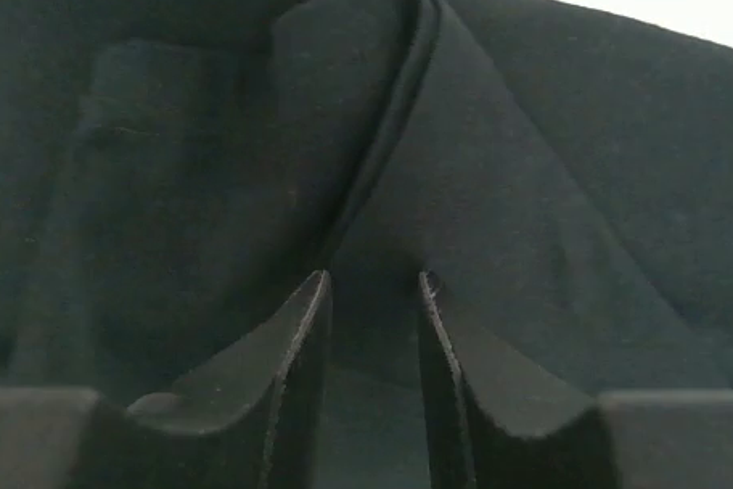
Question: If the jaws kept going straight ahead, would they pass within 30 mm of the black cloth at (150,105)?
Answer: no

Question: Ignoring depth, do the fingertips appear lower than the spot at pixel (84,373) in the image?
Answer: No.

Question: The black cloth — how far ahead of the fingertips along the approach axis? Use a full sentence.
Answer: The axial distance from the jaws to the black cloth is 26 mm.

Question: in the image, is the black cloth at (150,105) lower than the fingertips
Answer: No.

